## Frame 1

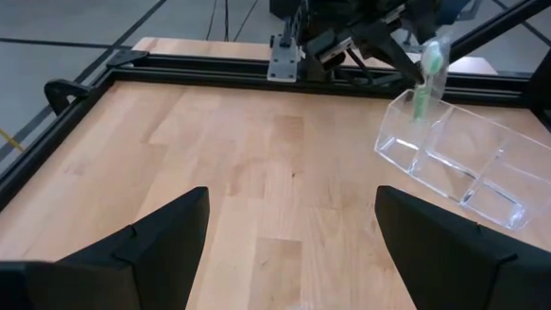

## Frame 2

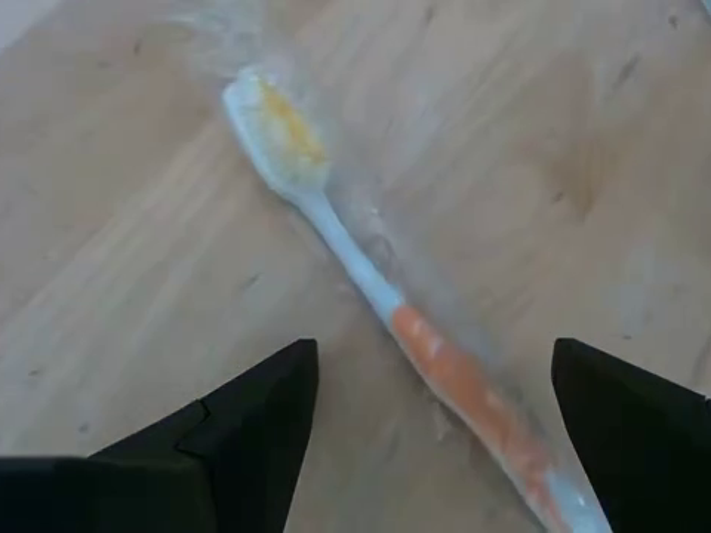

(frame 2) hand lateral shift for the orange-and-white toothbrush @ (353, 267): left: 1.9 centimeters
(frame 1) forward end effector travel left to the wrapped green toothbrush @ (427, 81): 22.0 centimeters
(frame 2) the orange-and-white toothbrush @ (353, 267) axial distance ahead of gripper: 1.4 centimeters
